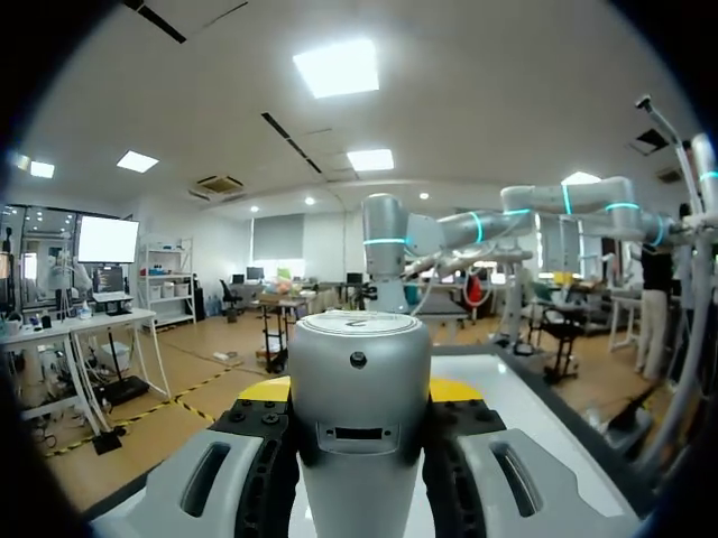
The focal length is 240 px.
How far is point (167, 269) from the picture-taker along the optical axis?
11.759 feet

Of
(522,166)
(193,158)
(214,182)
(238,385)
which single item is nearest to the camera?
(238,385)

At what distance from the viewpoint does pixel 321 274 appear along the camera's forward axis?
17.494ft

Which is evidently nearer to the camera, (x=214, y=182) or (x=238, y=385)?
(x=238, y=385)

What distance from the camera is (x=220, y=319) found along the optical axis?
441.1 cm

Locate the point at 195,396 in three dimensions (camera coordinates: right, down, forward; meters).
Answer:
(-1.433, 1.009, 1.452)

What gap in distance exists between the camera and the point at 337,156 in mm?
3025

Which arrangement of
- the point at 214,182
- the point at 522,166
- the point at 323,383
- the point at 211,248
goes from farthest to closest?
the point at 211,248
the point at 214,182
the point at 522,166
the point at 323,383

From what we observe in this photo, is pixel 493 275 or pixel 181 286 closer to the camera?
pixel 181 286

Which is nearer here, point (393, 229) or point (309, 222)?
point (393, 229)

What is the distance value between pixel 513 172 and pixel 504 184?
1.873ft

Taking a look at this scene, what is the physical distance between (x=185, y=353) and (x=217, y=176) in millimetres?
2771

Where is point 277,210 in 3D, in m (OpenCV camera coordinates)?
(-1.982, -1.540, 5.022)

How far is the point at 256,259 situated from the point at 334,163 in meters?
3.369

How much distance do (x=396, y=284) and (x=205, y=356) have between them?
9.410ft

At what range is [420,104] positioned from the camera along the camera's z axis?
183.2cm

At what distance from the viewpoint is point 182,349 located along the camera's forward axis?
2416 millimetres

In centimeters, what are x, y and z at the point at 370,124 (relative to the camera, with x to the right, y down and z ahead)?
(6.8, -169.5, 224.7)

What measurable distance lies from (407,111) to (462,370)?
2406mm

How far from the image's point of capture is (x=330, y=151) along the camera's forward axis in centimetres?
286.5

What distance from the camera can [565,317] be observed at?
5.545ft

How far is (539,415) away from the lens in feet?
0.986

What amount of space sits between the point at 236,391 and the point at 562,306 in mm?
3038
